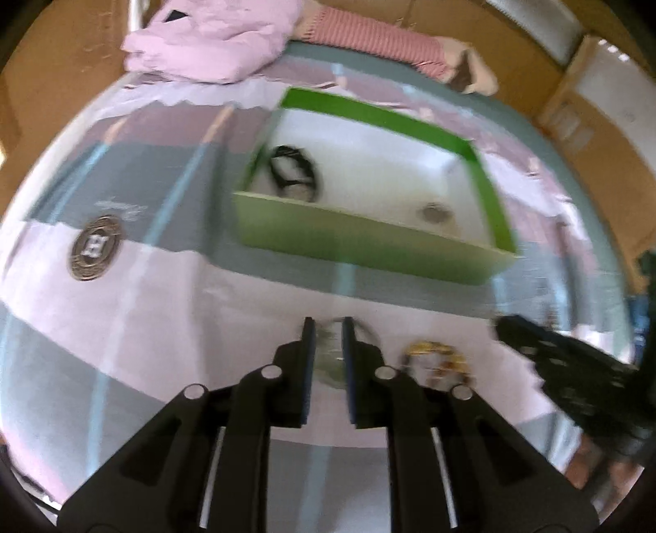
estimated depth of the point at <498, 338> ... 0.141 m
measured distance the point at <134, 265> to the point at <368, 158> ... 0.306 m
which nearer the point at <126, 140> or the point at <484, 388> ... The point at <484, 388>
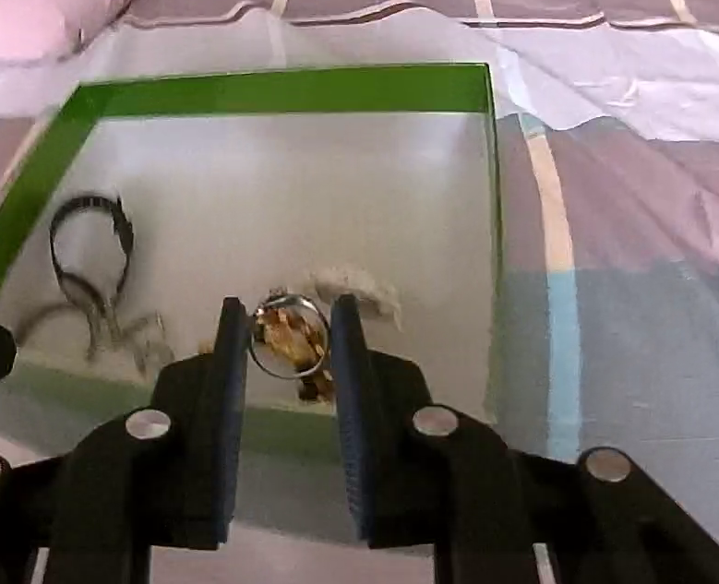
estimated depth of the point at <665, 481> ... 0.222 m
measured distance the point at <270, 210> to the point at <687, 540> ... 0.304 m
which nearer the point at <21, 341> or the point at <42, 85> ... The point at <21, 341>
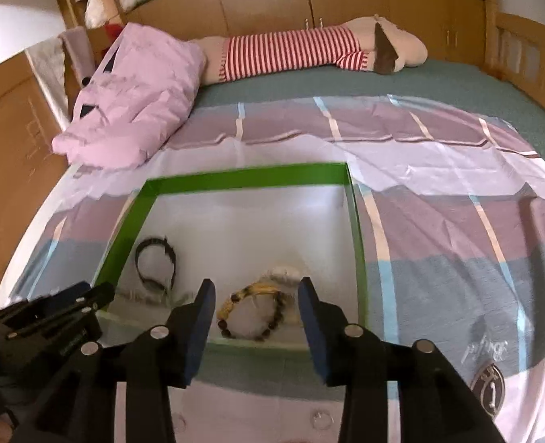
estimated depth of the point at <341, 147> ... 0.410 m
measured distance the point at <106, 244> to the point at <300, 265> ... 0.312 m
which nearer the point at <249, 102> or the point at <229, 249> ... The point at <229, 249>
